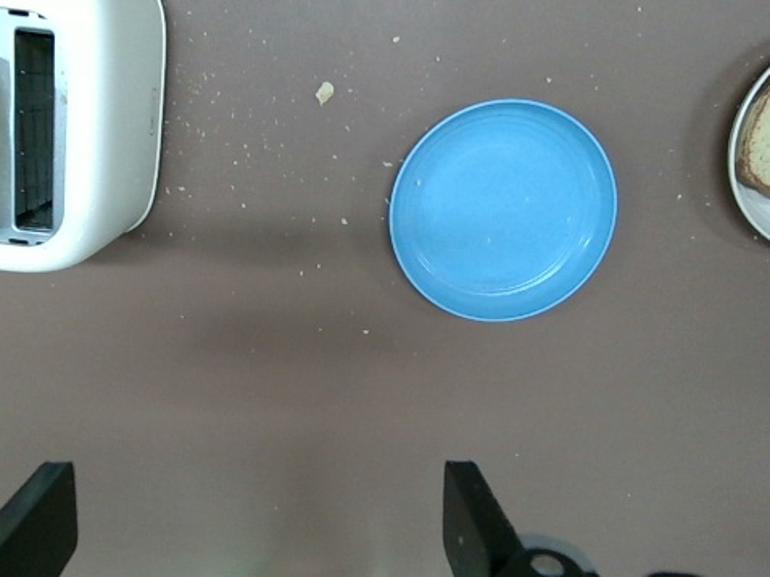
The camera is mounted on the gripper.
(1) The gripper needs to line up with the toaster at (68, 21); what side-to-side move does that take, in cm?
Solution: Left 13.3 cm
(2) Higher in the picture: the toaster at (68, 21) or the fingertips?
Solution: The toaster at (68, 21)
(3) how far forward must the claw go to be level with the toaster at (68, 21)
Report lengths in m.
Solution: 0.233 m
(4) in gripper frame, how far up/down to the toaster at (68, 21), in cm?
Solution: Up 17.6 cm
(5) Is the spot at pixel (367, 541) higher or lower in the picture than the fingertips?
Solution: Lower
